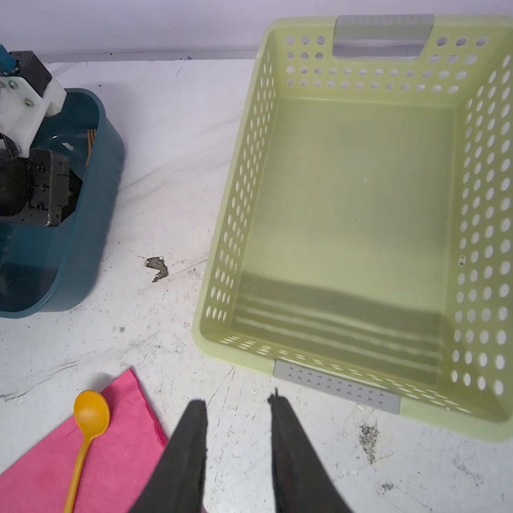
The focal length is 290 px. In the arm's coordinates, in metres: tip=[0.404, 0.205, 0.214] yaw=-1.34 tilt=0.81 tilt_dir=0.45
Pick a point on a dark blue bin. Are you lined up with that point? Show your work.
Dark blue bin: pixel (91, 213)
Spot straight below the gripper: (266, 380)
Gap right in the picture ≈ -0.185 m
Gap up in the picture ≈ 0.148 m
Picture right, in the arm's axes = (cos(yaw), sin(yaw)) = (cos(-1.34), sin(-1.34)) = (0.229, -0.973)
Picture up, in the arm's axes = (-sin(yaw), cos(yaw)) = (0.973, 0.229)
Move = gap right × picture right + gap up × picture up = -0.185 × (0.229, -0.973) + 0.148 × (0.973, 0.229) = (0.102, 0.214) m
New position = tip + move = (0.404, 0.205) + (0.102, 0.214) = (0.506, 0.419) m
Distance to move = √(0.102² + 0.214²) = 0.237 m
Lined up (within 0.02 m)? 0.237 ≥ 0.02, so no
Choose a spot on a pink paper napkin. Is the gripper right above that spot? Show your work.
Pink paper napkin: pixel (104, 462)
Spot straight below the gripper: (266, 380)
Gap right in the picture ≈ -0.171 m
Gap up in the picture ≈ -0.079 m
Picture right, in the arm's axes = (cos(yaw), sin(yaw)) = (cos(-1.34), sin(-1.34)) = (0.229, -0.973)
Picture up, in the arm's axes = (-sin(yaw), cos(yaw)) = (0.973, 0.229)
Move = gap right × picture right + gap up × picture up = -0.171 × (0.229, -0.973) + (-0.079) × (0.973, 0.229) = (-0.116, 0.148) m
New position = tip + move = (0.404, 0.205) + (-0.116, 0.148) = (0.288, 0.353) m
Distance to move = √((-0.116)² + 0.148²) = 0.188 m
Lined up (within 0.02 m)? 0.188 ≥ 0.02, so no
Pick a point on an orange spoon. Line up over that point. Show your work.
Orange spoon: pixel (86, 431)
Spot straight below the gripper: (266, 380)
Gap right in the picture ≈ -0.189 m
Gap up in the picture ≈ -0.053 m
Picture right, in the arm's axes = (cos(yaw), sin(yaw)) = (cos(-1.34), sin(-1.34)) = (0.229, -0.973)
Picture up, in the arm's axes = (-sin(yaw), cos(yaw)) = (0.973, 0.229)
Move = gap right × picture right + gap up × picture up = -0.189 × (0.229, -0.973) + (-0.053) × (0.973, 0.229) = (-0.095, 0.172) m
New position = tip + move = (0.404, 0.205) + (-0.095, 0.172) = (0.309, 0.377) m
Distance to move = √((-0.095)² + 0.172²) = 0.196 m
Lined up to begin with (within 0.02 m)? 0.196 ≥ 0.02, so no
